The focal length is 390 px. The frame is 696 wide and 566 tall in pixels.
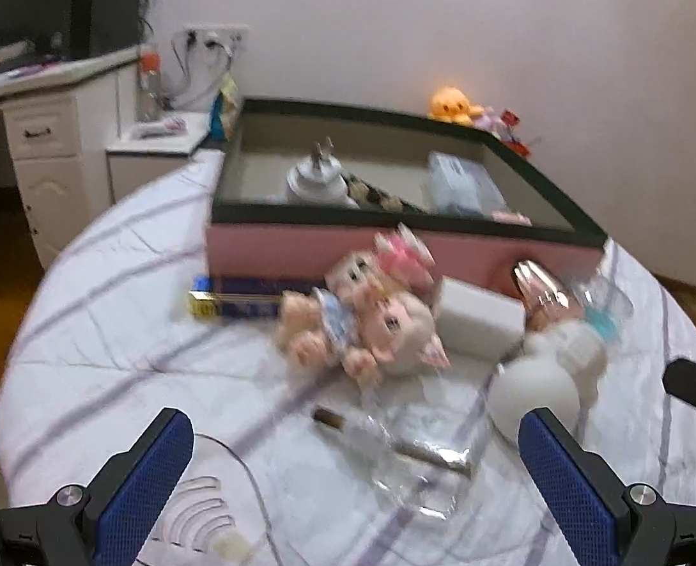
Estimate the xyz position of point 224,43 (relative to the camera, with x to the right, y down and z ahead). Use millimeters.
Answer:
(-446, -864, 1182)

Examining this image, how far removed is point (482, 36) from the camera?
118.5cm

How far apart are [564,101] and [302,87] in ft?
3.439

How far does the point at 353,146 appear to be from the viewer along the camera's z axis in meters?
0.409

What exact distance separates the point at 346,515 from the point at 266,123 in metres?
0.360

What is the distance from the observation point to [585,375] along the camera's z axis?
0.158m

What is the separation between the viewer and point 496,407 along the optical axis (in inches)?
6.55

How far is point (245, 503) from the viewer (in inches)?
4.99

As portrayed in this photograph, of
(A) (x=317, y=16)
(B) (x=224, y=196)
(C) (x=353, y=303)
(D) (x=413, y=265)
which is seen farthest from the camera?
(A) (x=317, y=16)

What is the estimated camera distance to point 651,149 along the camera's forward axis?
1.398m

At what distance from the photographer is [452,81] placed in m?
1.303

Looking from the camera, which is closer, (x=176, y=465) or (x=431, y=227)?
(x=176, y=465)

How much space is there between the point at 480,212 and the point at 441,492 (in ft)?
0.796

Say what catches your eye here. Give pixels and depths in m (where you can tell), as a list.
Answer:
- white plug (316, 177): 0.234 m
- white block (480, 317): 0.194 m
- pink doll (362, 325): 0.182 m
- clear glass bottle (412, 451)
- clear plastic case (457, 183)

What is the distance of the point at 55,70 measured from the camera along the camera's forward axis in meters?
0.759

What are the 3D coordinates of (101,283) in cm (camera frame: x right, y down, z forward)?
(-14.7, -0.1, 20.3)

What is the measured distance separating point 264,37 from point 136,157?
0.613m

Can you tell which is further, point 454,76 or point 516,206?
point 454,76
